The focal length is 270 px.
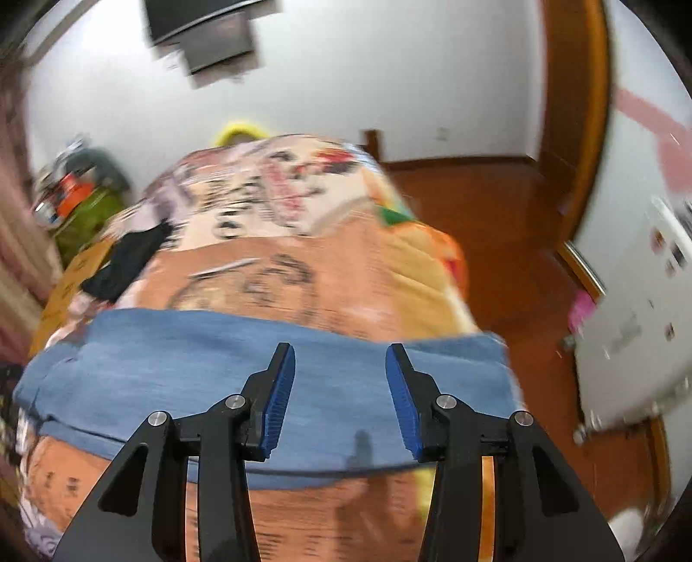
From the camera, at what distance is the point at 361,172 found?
483 mm

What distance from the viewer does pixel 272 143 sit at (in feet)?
2.23

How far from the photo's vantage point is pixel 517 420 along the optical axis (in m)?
0.06

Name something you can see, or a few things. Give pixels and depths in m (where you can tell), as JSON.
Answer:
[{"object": "white appliance", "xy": [639, 320]}, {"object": "jeans", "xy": [216, 371], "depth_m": 0.232}]

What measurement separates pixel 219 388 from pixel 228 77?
62.29 inches

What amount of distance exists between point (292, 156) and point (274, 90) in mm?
1006

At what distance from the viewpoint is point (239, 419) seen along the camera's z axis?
0.07 m

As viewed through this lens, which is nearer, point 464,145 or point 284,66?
point 284,66

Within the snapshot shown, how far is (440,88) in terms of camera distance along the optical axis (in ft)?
4.01

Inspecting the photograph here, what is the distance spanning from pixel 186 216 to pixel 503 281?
44.77 inches

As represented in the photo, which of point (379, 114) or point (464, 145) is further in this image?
point (464, 145)

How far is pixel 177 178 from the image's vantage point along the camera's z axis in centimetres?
68.3

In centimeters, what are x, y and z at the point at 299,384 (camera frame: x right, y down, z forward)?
(-3.4, 8.4, 22.0)

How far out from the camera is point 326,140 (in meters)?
0.65

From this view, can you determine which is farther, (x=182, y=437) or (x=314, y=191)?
(x=314, y=191)

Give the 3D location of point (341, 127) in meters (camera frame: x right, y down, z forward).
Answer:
(0.016, -0.955, 1.391)

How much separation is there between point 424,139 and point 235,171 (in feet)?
4.45

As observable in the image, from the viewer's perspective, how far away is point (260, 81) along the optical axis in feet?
3.62
